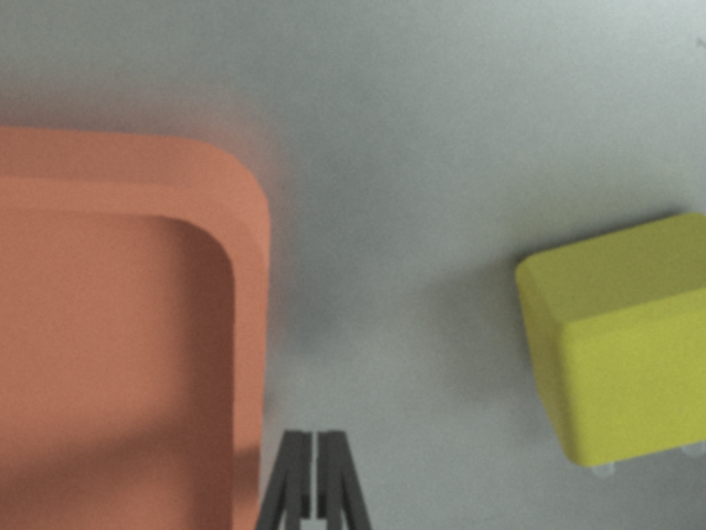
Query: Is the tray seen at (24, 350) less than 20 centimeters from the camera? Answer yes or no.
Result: yes
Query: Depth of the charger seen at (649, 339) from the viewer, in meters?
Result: 0.116 meters
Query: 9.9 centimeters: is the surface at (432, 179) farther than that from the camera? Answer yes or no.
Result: yes
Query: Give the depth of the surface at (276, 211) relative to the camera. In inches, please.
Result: 5.0 inches
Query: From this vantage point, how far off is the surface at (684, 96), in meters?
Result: 0.122 meters
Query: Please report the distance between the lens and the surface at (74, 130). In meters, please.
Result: 0.117 meters
